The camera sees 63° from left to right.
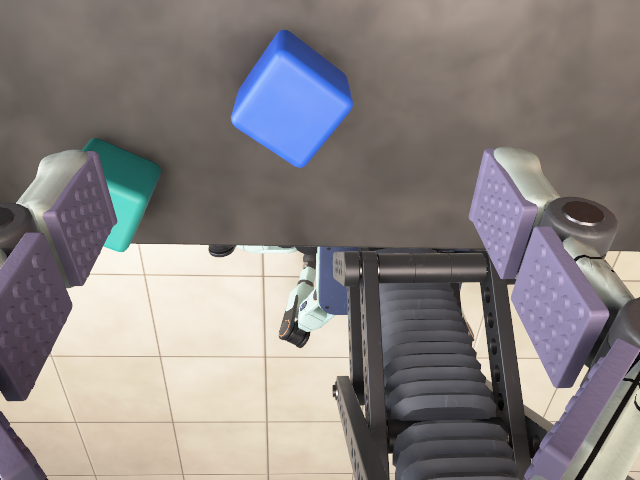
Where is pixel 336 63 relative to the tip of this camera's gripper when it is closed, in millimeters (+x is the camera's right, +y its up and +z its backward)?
(14, 67, -96)

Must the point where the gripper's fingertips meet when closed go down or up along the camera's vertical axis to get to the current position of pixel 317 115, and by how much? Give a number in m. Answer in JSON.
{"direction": "up", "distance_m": 0.037}

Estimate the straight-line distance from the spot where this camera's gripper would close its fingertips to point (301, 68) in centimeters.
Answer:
7.9

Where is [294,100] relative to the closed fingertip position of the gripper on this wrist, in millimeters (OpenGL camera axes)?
(-3, 42, -66)

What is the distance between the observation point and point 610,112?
0.829 ft

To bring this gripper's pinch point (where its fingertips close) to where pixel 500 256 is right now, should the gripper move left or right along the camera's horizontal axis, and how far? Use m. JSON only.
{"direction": "right", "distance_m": 0.051}

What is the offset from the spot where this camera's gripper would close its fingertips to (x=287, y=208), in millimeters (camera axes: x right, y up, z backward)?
(-11, 4, -139)

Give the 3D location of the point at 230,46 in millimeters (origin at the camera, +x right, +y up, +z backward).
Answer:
(-39, 85, -229)

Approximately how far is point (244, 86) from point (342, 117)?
0.046m

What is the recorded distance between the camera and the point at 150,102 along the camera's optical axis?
0.242 metres

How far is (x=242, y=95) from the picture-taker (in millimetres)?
213

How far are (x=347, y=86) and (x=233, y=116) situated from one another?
50mm

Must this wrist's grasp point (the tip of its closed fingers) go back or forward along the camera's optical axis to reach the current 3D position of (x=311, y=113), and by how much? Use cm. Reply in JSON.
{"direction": "forward", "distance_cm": 6.9}

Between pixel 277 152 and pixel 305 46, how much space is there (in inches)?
1.86

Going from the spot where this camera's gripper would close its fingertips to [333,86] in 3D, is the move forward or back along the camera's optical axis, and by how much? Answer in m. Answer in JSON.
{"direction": "forward", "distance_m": 0.066}

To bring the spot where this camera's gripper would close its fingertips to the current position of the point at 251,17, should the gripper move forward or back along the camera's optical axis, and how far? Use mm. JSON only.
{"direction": "forward", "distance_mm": 83}

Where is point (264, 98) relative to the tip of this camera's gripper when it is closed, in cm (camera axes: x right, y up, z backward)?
(-1.5, 4.3, -6.5)

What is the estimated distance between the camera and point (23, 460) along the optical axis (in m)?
0.068

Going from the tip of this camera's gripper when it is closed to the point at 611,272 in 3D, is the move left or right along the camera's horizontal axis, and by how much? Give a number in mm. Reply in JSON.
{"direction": "right", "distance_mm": 63}

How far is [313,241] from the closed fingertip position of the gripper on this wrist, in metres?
0.152
